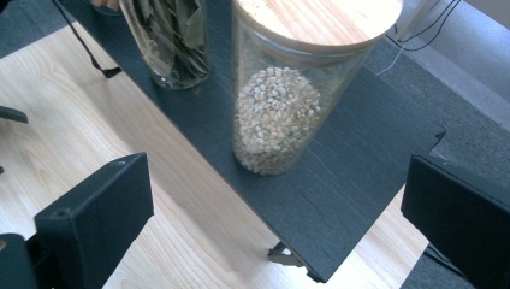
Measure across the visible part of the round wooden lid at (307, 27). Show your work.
Real size ≈ 5.4 cm
Endpoints: (251, 27), (390, 27)
Size in pixels = 390 - 251 = 139 px
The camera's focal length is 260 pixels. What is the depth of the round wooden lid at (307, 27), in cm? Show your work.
Depth = focal length × real size / size in pixels = 260 × 5.4 / 139 = 10.1 cm
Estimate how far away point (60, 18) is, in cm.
132.9
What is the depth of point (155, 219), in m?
0.423
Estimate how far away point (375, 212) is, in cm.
23.1
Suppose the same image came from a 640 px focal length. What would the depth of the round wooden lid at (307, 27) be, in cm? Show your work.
Depth = focal length × real size / size in pixels = 640 × 5.4 / 139 = 24.9 cm
